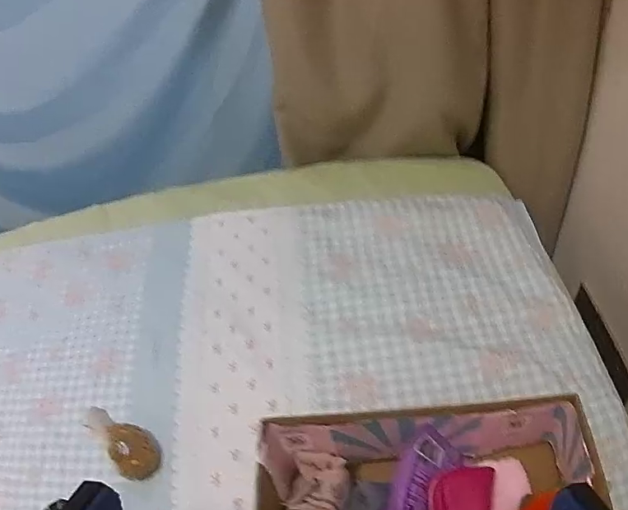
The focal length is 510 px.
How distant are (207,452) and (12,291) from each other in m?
0.489

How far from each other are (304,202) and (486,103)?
1.220 feet

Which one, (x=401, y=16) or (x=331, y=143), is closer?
(x=401, y=16)

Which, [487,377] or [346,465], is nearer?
[346,465]

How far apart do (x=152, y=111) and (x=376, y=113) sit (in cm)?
45.8

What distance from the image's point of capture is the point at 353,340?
615 mm

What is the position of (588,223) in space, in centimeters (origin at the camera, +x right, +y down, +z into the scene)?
(49.6, -7.4, 82.1)

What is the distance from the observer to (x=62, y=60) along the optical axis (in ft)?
2.844

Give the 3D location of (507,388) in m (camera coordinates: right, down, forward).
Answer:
(0.225, 0.150, 0.539)

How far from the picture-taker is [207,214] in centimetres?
82.9

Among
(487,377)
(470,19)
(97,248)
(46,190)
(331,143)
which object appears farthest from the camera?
(46,190)

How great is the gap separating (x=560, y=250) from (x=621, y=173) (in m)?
0.273

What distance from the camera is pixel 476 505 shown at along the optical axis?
39.6 cm

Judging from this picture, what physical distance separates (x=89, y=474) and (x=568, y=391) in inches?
22.80

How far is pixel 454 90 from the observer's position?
2.586 ft

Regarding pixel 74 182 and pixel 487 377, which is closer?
pixel 487 377

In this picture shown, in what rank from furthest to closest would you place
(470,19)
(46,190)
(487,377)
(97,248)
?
1. (46,190)
2. (97,248)
3. (470,19)
4. (487,377)

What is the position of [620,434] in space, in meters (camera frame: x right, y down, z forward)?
(0.353, 0.194, 0.474)

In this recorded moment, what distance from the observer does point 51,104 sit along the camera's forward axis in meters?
0.924

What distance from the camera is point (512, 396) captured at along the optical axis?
0.530 m

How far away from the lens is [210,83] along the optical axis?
0.960 meters

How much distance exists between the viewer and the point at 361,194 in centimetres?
82.7

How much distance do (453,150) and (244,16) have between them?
0.462 meters
